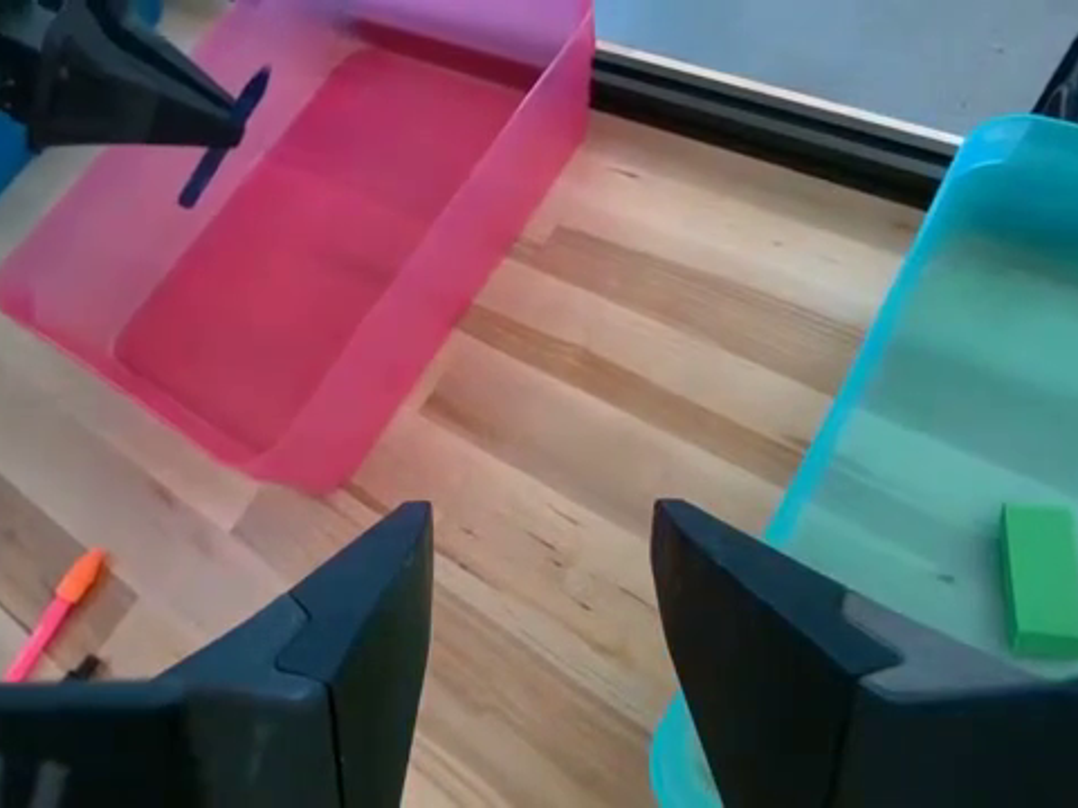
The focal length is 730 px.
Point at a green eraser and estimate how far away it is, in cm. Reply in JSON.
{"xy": [1040, 577], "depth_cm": 24.2}
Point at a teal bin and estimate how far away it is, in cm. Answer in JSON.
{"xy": [919, 405], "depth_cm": 28.3}
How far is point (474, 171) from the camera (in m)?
0.291
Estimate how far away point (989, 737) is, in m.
0.046
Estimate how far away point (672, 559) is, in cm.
9.7
